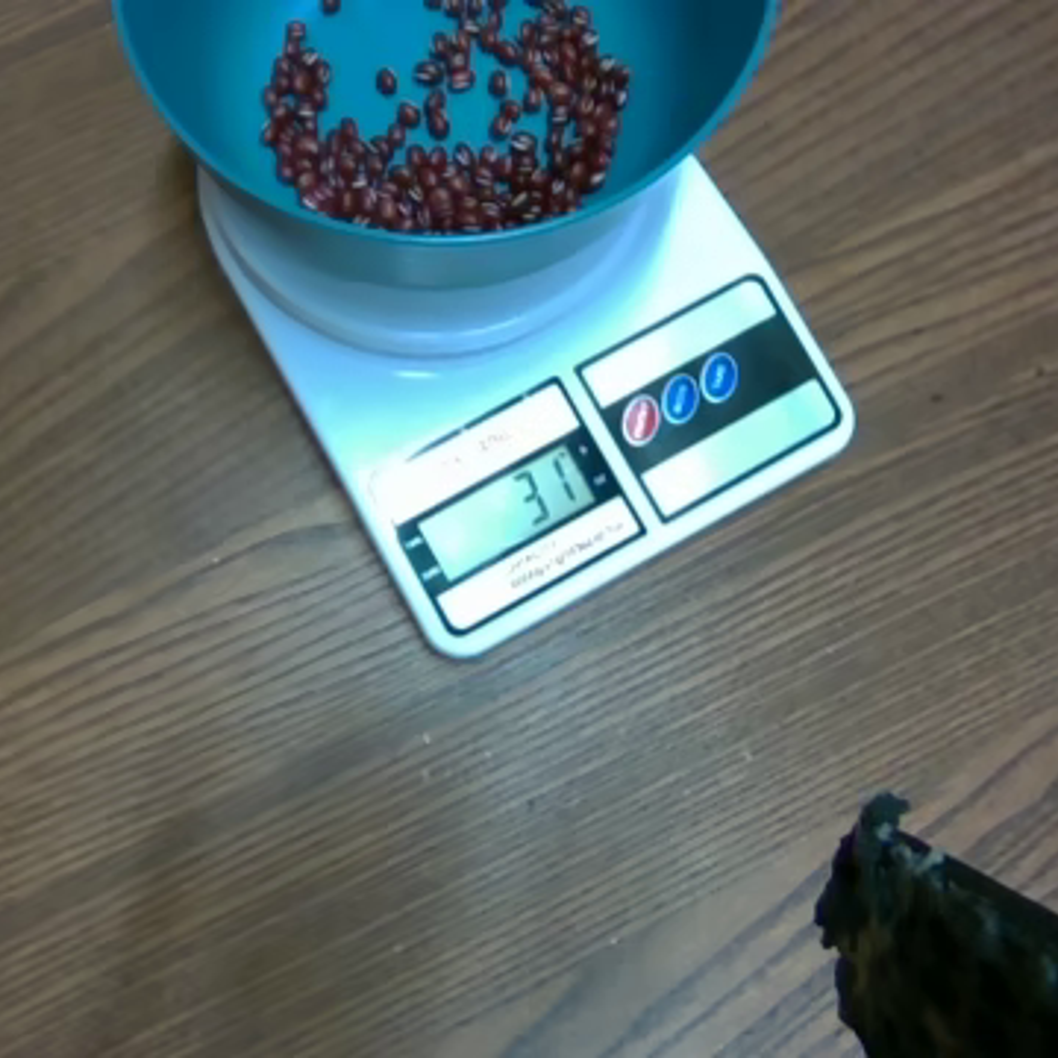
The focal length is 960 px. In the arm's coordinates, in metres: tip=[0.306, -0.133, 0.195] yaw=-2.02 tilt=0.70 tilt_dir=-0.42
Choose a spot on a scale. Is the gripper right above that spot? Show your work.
Scale: pixel (542, 442)
Where the gripper would land: (404, 799)
Offset right in the image ≈ 0.043 m
Offset up in the image ≈ 0.107 m
Image right, in the arm's axes = (cos(yaw), sin(yaw)) = (cos(-2.02), sin(-2.02)) = (-0.434, -0.901)
Image up, in the arm's axes = (-sin(yaw), cos(yaw)) = (0.901, -0.434)
Move = offset right * image right + offset up * image up = 0.043 * (-0.434, -0.901) + 0.107 * (0.901, -0.434) = (0.078, -0.085) m
Goal = tip + move = (0.306, -0.133) + (0.078, -0.085) = (0.384, -0.218) m
Distance to move = sqrt(0.078^2 + (-0.085)^2) = 0.115 m
Lined up (within 0.02 m)? 0.115 >= 0.02, so no
